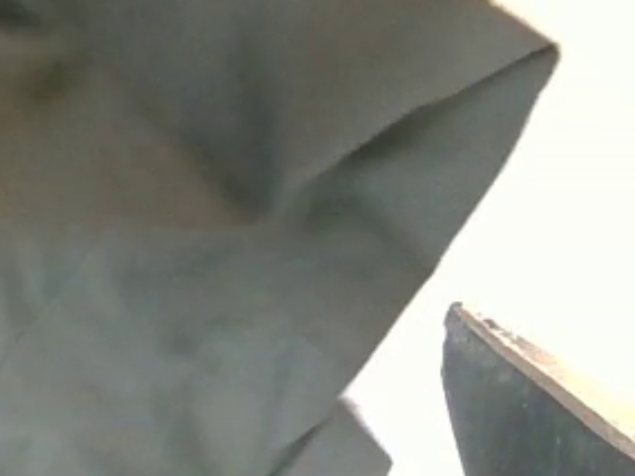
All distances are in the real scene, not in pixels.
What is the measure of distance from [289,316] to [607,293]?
0.106m

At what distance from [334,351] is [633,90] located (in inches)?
5.20

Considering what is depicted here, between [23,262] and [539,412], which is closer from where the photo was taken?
[539,412]

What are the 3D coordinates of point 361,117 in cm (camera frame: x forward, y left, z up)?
(30.6, -1.4, 4.2)

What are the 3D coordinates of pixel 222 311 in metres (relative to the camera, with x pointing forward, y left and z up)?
(0.316, 0.035, -0.027)

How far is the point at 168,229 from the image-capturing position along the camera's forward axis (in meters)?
0.316

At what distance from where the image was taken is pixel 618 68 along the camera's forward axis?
298 millimetres

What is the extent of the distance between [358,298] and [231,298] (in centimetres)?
4.5

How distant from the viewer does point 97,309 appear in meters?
0.321

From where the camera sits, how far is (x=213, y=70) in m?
0.309

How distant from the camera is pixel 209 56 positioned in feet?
1.013

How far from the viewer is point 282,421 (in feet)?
1.043

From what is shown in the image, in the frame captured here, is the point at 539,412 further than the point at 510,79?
No

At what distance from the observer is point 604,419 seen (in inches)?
4.01

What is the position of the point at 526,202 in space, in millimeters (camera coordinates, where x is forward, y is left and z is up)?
(304, -69, 12)

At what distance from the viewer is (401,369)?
1.025ft

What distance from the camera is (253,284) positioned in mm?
315

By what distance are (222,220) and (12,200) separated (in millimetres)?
82

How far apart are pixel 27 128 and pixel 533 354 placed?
0.798ft

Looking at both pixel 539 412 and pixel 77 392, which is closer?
pixel 539 412

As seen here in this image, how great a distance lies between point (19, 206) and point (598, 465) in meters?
0.267
